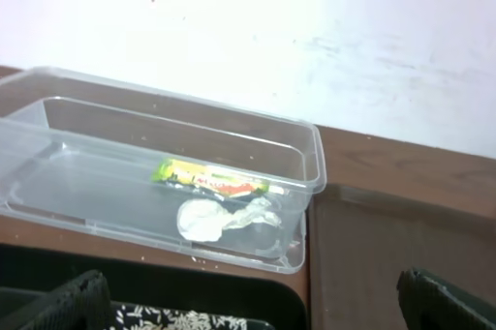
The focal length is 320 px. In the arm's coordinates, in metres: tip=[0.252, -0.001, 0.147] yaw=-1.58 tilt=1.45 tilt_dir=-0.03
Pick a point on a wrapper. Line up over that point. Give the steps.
Wrapper: at (216, 179)
Spot straight below the gripper: below the picture
Error right in the picture ≈ -0.015 m
Error up in the picture ≈ 0.154 m
Picture right, in the arm's axes = (cos(yaw), sin(yaw)) = (cos(-1.58), sin(-1.58)) = (-0.009, -1.000)
Picture up, in the arm's axes = (-sin(yaw), cos(yaw)) = (1.000, -0.009)
Move = error right · picture right + error up · picture up = -0.015 · (-0.009, -1.000) + 0.154 · (1.000, -0.009) = (0.154, 0.014) m
Target = tip + move = (0.252, -0.001) + (0.154, 0.014) = (0.406, 0.013) m
Length of the move = √(0.154² + 0.014²) = 0.155 m
Lined up before the move (within 0.02 m)? 0.155 ≥ 0.02, so no
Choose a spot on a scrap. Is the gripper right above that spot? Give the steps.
Scrap: at (216, 220)
Spot straight below the gripper: below the picture
Error right in the picture ≈ -0.008 m
Error up in the picture ≈ 0.163 m
Picture right, in the arm's axes = (cos(yaw), sin(yaw)) = (cos(-1.58), sin(-1.58)) = (-0.009, -1.000)
Picture up, in the arm's axes = (-sin(yaw), cos(yaw)) = (1.000, -0.009)
Move = error right · picture right + error up · picture up = -0.008 · (-0.009, -1.000) + 0.163 · (1.000, -0.009) = (0.163, 0.007) m
Target = tip + move = (0.252, -0.001) + (0.163, 0.007) = (0.415, 0.006) m
Length of the move = √(0.163² + 0.007²) = 0.163 m
Lined up (within 0.02 m)? 0.163 ≥ 0.02, so no
